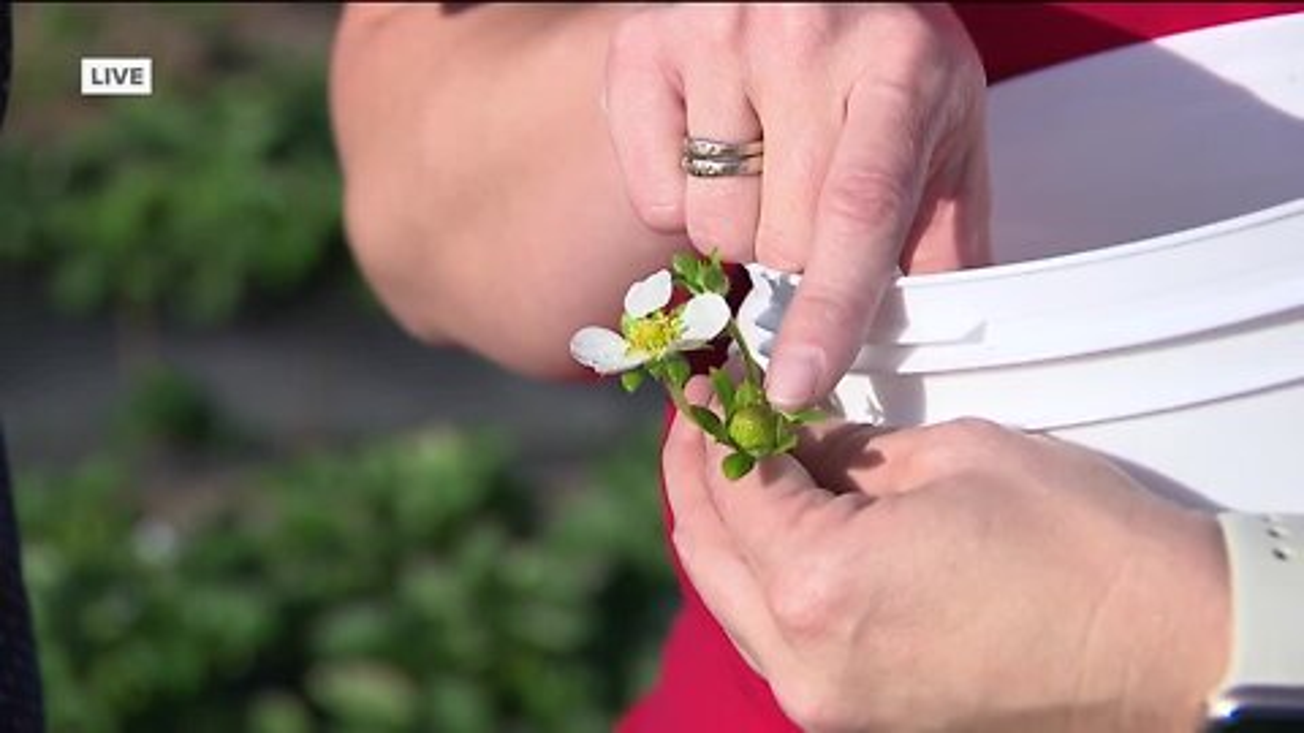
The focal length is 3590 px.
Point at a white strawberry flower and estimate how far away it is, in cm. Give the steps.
Pixel: (650, 327)
Endpoints: (571, 354), (723, 302)
Size in pixels = sqrt((723 - 571)^2 + (354 - 302)^2) = 161 px
True size ≈ 3.6 cm
Depth = focal length * true size / size in pixels = 3590 * 3.6 / 161 = 80.3 cm
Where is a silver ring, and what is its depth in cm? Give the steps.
Pixel: (721, 147)
Endpoints: (685, 147), (764, 150)
Size in pixels = sqrt((764 - 685)^2 + (150 - 147)^2) = 79 px
True size ≈ 1.9 cm
Depth = focal length * true size / size in pixels = 3590 * 1.9 / 79 = 86.3 cm
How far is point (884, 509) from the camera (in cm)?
79.2
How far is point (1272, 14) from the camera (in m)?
0.899
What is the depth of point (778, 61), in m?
0.857
